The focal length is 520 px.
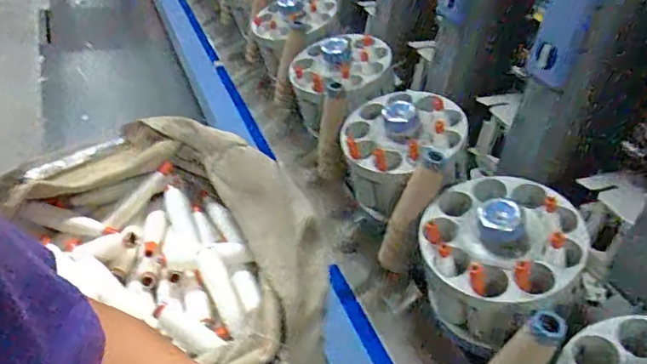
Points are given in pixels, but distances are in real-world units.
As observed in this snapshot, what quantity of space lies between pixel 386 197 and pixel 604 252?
0.415m

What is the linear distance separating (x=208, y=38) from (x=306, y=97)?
5.142 ft

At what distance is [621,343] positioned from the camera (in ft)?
2.269

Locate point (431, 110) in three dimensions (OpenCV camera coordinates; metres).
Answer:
(0.222, -0.147, 1.066)

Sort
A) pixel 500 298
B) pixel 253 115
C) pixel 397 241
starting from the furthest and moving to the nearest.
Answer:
pixel 253 115 → pixel 397 241 → pixel 500 298

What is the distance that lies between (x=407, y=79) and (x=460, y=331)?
2.732 feet

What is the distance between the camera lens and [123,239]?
2.776 feet

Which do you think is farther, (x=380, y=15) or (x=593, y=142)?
(x=380, y=15)

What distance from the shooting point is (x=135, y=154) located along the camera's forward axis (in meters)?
0.971

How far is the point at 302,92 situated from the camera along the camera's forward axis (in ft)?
4.203

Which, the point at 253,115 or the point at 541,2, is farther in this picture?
the point at 253,115

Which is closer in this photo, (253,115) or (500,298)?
(500,298)

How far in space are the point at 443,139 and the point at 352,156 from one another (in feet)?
0.623

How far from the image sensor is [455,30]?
53.84 inches

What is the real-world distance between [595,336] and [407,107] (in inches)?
21.77

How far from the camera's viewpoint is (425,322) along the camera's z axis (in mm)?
1489

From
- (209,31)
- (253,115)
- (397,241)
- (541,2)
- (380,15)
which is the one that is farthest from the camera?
(209,31)

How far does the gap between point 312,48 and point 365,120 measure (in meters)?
0.331

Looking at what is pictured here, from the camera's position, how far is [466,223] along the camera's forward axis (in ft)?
2.799

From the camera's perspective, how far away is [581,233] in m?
0.810

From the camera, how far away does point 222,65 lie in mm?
2499

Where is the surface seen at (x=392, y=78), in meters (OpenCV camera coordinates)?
(0.201, -0.304, 1.515)

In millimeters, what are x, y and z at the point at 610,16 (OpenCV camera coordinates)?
(461, -265, 827)
